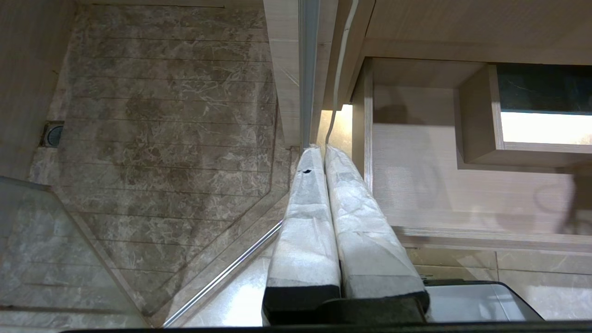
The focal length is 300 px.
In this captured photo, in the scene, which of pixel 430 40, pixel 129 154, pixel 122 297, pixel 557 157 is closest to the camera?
pixel 430 40

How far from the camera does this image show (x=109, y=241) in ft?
2.873

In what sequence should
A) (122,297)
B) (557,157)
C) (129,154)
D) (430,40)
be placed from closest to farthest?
(430,40) < (557,157) < (122,297) < (129,154)

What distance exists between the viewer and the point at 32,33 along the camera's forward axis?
0.954 metres

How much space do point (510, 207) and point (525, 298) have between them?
0.386m

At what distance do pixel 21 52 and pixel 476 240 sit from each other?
129.8 cm

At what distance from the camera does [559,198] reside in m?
0.671

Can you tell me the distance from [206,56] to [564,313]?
1.354m

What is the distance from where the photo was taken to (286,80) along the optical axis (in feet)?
1.821

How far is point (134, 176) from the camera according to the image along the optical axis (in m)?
0.928

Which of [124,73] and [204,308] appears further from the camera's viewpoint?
[124,73]

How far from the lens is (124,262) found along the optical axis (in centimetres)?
86.1

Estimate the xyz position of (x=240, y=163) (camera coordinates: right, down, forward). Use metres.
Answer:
(-0.171, -0.023, 0.945)

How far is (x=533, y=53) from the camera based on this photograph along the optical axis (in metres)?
0.521

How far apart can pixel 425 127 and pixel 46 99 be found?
1.186 meters

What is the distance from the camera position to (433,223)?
653 millimetres

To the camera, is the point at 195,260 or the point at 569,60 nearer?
the point at 569,60

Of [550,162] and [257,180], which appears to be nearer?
[550,162]

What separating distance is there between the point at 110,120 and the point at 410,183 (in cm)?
94.3

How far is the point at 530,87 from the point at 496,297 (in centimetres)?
52.8

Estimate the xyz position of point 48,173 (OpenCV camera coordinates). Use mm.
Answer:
(-777, 11, 941)

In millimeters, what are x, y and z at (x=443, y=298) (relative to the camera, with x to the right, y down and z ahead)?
(315, 272, 631)

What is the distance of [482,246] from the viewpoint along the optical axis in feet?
1.486
